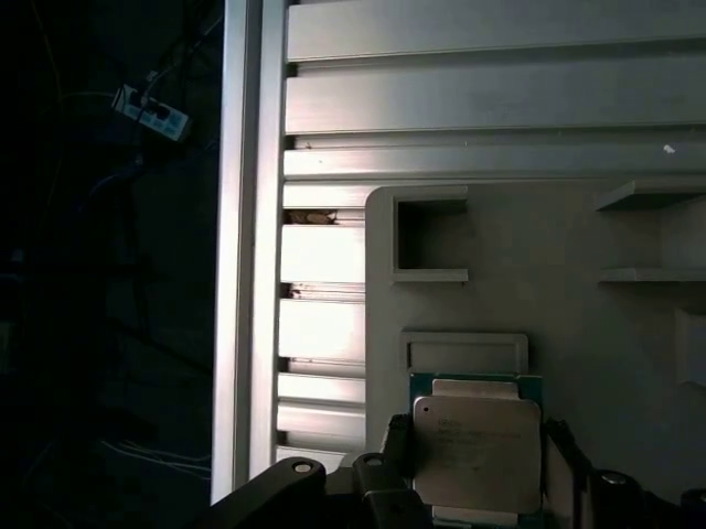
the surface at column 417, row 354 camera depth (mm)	200
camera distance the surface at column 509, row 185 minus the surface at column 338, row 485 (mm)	94
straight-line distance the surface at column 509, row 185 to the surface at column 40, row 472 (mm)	1513
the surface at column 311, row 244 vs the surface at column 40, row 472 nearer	surface at column 311, row 244
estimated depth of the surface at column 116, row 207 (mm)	1165
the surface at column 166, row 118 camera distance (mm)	1129
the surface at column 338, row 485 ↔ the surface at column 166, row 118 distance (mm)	1217
